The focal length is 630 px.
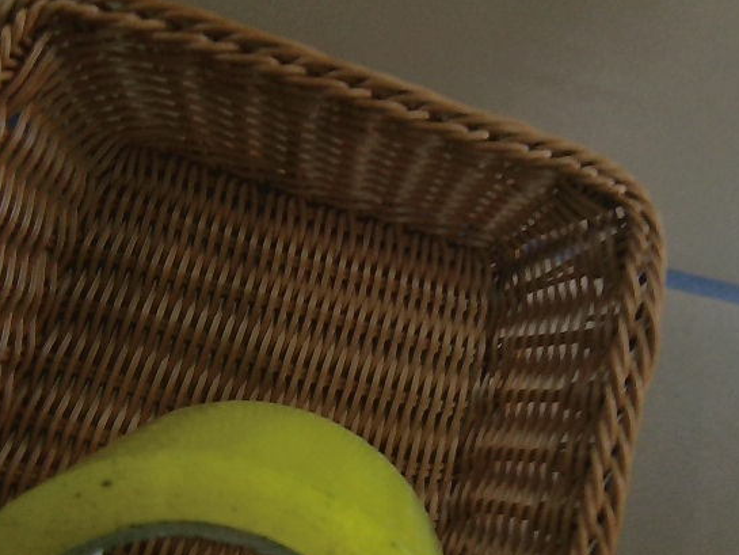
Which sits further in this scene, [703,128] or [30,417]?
[703,128]

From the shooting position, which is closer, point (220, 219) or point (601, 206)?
point (601, 206)

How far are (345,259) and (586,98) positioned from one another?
0.137m

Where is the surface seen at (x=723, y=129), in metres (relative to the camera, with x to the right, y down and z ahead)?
(0.171, -0.071, 0.303)

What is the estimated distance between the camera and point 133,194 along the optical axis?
257 millimetres

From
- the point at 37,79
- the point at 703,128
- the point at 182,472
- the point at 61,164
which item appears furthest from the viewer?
the point at 703,128

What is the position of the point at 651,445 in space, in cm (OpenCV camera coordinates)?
(12.5, 7.5, 27.7)

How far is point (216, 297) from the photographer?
252 mm

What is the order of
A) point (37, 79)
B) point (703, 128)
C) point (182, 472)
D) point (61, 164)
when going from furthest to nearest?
point (703, 128) > point (61, 164) > point (37, 79) > point (182, 472)

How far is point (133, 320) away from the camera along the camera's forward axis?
24.7cm

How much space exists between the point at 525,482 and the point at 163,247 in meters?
0.167

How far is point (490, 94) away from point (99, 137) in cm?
16.6

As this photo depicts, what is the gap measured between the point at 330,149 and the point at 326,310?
0.209 ft

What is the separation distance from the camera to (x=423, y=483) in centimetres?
25.3

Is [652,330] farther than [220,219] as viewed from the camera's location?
No

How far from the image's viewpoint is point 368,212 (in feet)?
0.886

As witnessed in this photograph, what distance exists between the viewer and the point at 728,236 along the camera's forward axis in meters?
0.296

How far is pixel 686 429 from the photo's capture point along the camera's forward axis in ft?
0.921

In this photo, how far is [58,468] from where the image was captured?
232mm

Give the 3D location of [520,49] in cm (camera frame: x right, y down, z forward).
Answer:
(6.9, -10.5, 29.2)

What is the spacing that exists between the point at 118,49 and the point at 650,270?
201mm

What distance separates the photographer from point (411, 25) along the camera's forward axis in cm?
28.6

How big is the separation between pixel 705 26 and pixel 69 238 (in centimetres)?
31.0
